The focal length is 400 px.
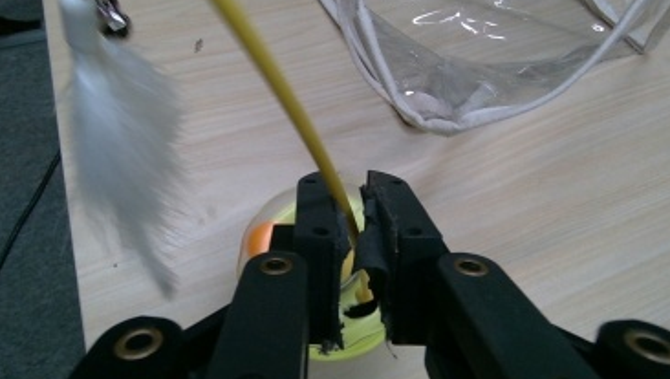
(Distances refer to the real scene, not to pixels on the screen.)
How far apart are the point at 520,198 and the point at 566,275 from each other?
0.187 feet

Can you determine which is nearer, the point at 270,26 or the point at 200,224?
the point at 200,224

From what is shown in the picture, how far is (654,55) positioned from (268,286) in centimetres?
44.5

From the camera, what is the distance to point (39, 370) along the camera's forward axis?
28.91 inches

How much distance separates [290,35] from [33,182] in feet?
2.94

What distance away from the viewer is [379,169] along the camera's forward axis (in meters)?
0.28

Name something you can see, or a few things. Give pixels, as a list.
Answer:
- white feather [123, 138]
- toy [260, 231]
- thin yellow rod [275, 83]

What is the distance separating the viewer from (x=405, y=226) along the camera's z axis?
0.09m

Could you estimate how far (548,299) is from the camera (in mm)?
254

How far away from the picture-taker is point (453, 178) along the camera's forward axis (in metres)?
0.29

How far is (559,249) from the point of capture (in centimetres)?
27.0

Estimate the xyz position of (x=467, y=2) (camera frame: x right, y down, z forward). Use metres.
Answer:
(0.123, -0.175, 0.374)

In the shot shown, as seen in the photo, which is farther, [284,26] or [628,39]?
[628,39]

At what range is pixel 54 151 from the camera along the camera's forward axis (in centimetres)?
94.5

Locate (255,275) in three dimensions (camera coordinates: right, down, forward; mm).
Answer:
(-14, 15, 70)

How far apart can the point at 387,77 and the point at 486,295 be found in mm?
150

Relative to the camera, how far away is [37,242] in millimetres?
842

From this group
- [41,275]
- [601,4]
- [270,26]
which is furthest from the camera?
[41,275]
